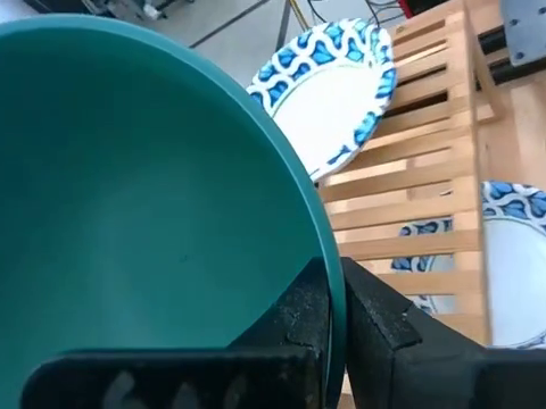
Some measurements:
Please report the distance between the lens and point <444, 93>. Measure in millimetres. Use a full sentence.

Looking through the camera, point <444, 93> is about 282 millimetres away.

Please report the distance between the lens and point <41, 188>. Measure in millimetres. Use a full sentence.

Looking through the camera, point <41, 188> is about 144 millimetres away.

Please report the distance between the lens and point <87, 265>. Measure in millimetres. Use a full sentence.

Looking through the camera, point <87, 265> is about 152 millimetres away.

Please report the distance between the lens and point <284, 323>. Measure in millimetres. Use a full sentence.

Looking through the camera, point <284, 323> is about 66 millimetres away.

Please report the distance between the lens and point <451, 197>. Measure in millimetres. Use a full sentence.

Looking through the camera, point <451, 197> is about 241 millimetres away.

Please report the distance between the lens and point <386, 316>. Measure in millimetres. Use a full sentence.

Looking through the camera, point <386, 316> is about 67 millimetres away.

